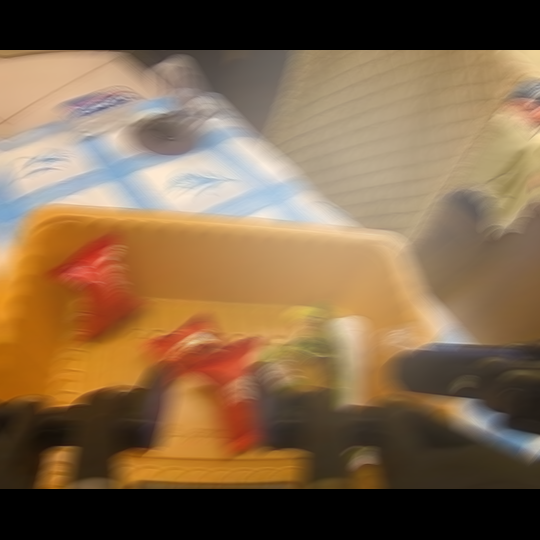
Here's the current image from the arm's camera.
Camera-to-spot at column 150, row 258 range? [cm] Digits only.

28.1

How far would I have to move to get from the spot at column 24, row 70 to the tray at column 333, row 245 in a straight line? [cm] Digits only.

56.4

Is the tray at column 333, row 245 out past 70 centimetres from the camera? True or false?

False

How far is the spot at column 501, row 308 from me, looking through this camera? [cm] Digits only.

156.2

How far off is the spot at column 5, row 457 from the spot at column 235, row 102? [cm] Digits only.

235.7

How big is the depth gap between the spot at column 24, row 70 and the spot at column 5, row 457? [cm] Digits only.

45.4

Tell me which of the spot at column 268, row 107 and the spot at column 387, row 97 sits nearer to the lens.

spot at column 387, row 97

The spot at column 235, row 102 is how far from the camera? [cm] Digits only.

219.7

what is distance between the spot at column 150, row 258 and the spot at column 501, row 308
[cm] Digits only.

168.7

